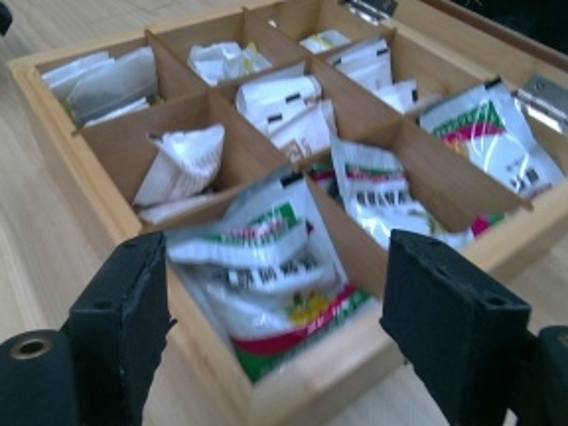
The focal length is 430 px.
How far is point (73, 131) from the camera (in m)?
0.194
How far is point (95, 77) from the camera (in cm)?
23.4
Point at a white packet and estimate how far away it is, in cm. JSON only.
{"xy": [186, 162], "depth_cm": 21.2}
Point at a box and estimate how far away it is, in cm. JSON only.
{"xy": [277, 409], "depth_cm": 12.1}
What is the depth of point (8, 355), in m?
0.063
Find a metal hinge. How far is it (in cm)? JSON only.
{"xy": [549, 103], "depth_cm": 22.5}
